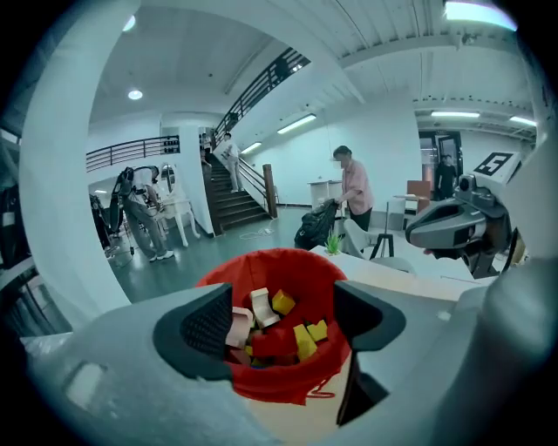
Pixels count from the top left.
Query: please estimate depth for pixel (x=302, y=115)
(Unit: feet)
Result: 9.7
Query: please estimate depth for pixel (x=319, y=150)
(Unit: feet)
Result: 10.3
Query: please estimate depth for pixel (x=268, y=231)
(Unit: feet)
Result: 7.4
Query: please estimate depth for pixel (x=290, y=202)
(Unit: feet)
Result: 14.3
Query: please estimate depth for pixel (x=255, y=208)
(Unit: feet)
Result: 10.7
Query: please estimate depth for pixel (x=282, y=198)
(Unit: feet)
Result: 15.0
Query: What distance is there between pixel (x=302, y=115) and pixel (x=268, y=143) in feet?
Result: 5.8
